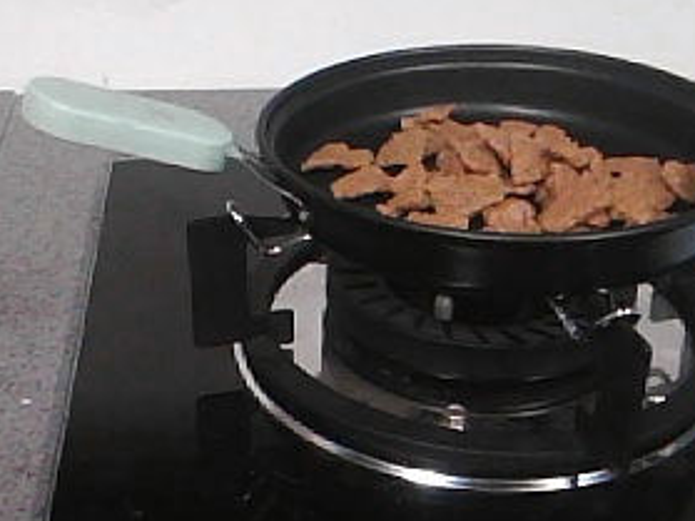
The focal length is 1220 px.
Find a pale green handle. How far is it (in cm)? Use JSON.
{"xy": [90, 115], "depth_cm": 35.5}
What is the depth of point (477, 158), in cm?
41.8
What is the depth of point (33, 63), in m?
0.68
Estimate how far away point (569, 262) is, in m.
0.34
